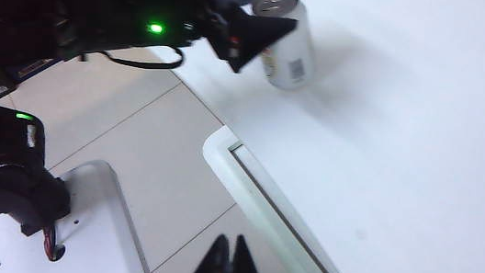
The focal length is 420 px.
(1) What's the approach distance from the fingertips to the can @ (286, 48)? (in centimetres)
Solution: Approximately 35.2cm.
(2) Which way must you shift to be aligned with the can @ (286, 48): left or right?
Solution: Confirmed: right.
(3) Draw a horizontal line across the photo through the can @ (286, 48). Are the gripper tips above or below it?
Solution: In the photo, the gripper tips are below the can @ (286, 48).
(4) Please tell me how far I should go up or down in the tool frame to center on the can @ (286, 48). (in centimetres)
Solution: It's 13.3cm down.
